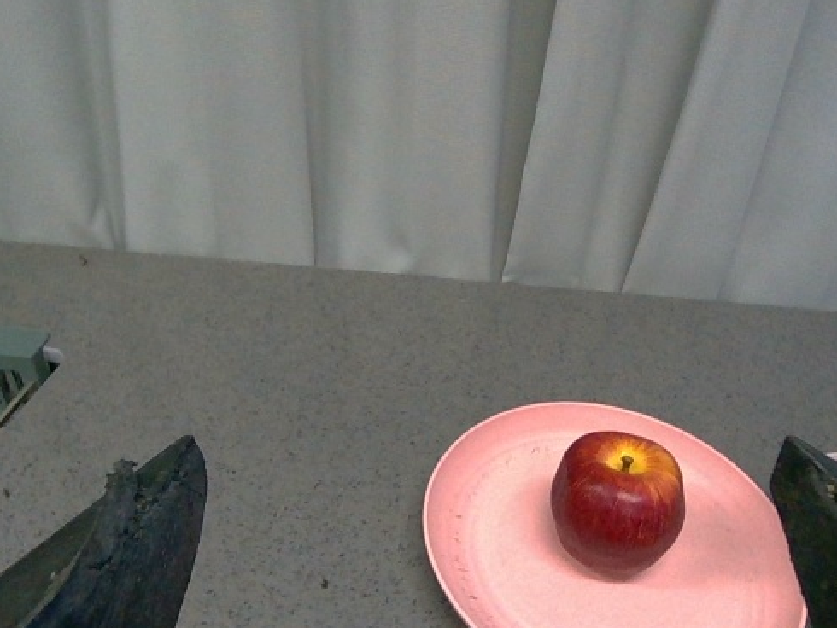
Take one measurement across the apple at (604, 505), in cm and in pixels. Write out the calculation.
Real size ≈ 7.3 cm
Opposite edges: (552, 505), (684, 505)
Size in the image = 684 - 552 = 132 px
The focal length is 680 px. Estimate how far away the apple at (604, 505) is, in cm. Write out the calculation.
Distance = focal length · real size / size in the image = 680 · 7.3 / 132 = 37.6 cm
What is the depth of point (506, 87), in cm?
62.4
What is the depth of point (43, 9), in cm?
61.6
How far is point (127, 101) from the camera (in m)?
0.65
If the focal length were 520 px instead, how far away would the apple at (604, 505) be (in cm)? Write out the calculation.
Distance = focal length · real size / size in the image = 520 · 7.3 / 132 = 28.8 cm
